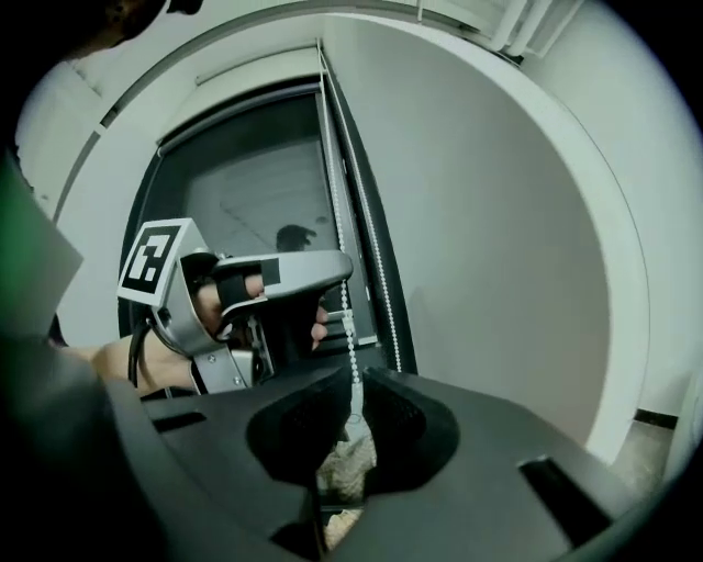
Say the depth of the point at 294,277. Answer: It's roughly 11.4 cm from the lens.
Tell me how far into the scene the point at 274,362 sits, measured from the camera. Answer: 13.2 cm or so.
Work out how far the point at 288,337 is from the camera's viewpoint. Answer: Maybe 13.9 cm.
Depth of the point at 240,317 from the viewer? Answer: 10.9 cm.
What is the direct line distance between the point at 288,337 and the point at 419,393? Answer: That's roughly 11.6 cm.
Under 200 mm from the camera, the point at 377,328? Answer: no
